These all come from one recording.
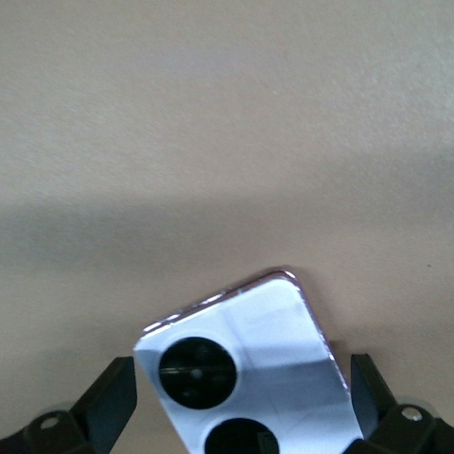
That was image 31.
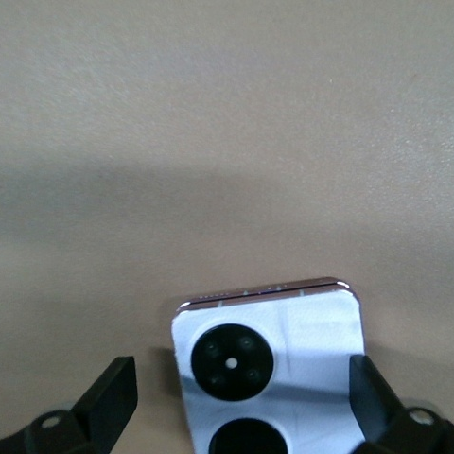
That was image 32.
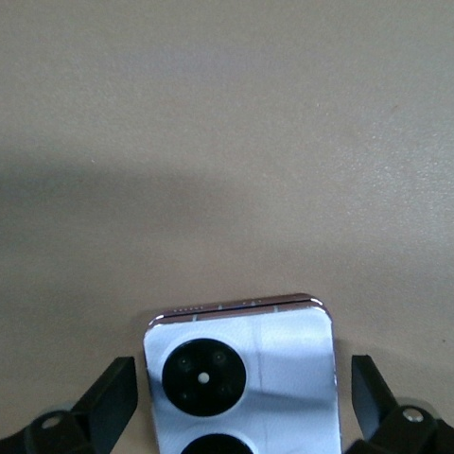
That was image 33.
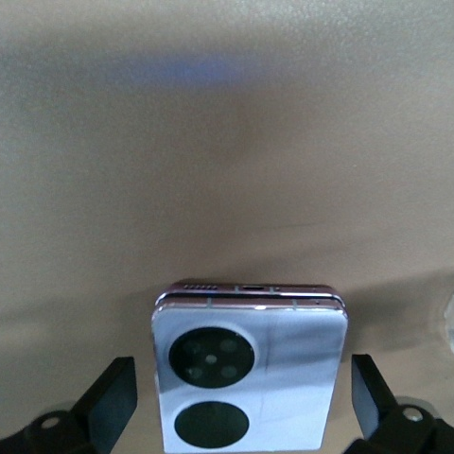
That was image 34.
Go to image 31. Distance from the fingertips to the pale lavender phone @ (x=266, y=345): 25 millimeters.
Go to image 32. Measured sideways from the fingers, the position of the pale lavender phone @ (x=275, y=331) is 14 millimeters right.
